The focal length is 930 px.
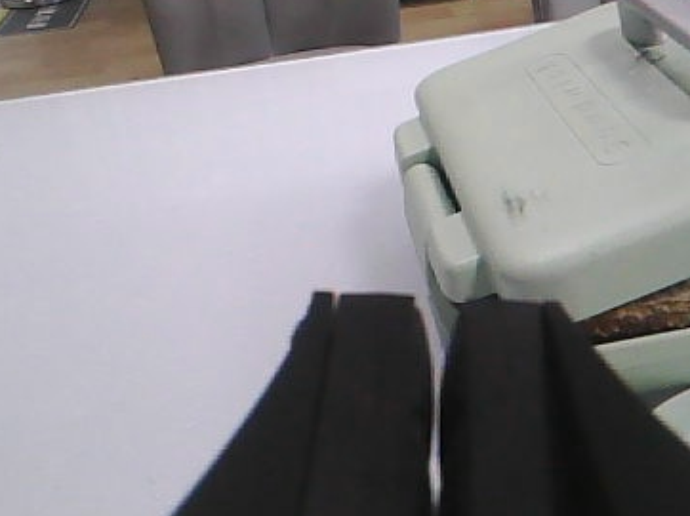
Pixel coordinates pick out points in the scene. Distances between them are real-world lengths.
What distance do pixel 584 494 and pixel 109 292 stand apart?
563mm

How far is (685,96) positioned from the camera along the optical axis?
1.494ft

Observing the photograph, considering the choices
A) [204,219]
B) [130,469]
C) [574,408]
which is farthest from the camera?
[204,219]

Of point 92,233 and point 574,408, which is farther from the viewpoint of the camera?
point 92,233

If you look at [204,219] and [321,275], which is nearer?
[321,275]

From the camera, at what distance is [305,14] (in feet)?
5.861

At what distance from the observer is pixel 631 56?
51.0 centimetres

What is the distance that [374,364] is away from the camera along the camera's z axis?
0.100 meters

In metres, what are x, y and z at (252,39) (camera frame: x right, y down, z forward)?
(-0.178, -0.418, 1.782)

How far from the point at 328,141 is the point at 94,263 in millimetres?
212

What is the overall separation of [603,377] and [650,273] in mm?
321

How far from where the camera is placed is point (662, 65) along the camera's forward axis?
0.489 meters

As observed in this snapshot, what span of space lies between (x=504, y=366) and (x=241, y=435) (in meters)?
0.030

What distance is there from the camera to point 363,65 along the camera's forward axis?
89.8 cm

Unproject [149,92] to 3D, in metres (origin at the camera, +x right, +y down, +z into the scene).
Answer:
(-0.186, -0.159, 0.906)

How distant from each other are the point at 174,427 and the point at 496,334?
1.366ft

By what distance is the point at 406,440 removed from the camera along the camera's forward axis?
0.291ft

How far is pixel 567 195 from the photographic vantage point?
0.428m

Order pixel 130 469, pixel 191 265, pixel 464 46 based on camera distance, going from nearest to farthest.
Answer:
pixel 130 469 → pixel 191 265 → pixel 464 46

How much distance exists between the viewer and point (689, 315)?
41.0 cm

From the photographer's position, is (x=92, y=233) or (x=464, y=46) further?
(x=464, y=46)

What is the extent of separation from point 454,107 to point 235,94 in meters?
0.375

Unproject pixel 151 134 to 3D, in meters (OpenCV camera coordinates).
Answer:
(-0.165, -0.107, 0.820)
